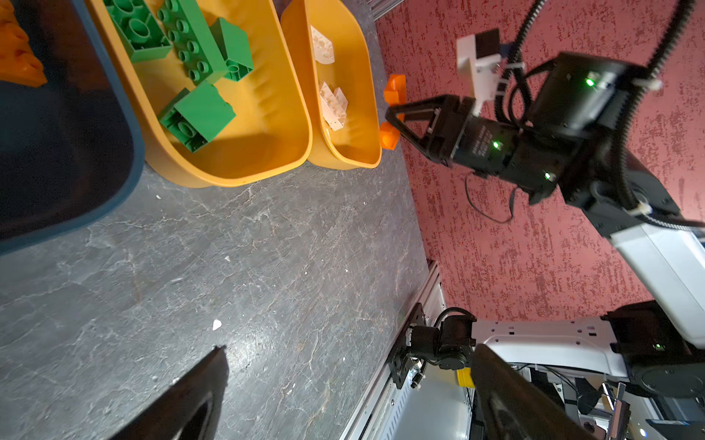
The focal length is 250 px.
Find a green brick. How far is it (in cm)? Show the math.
Pixel: (196, 115)
Opposite edges: (175, 136), (219, 94)
Apparent span = sqrt((219 - 175)^2 + (136 - 94)^2) = 61 px
Real span ≈ 4.9 cm
Distance = focal length * real span / apparent span = 250 * 4.9 / 61 = 20.1 cm
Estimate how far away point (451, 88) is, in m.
0.662
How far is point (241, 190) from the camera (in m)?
0.279
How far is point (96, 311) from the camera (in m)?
0.175
